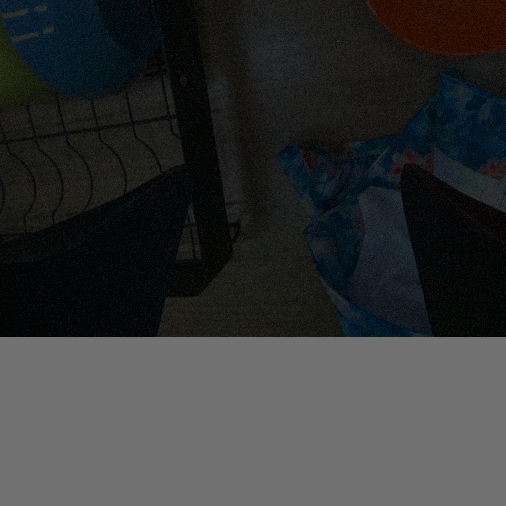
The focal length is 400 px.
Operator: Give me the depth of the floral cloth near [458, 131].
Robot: about 0.245 m
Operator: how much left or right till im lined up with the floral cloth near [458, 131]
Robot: right: 0.099 m
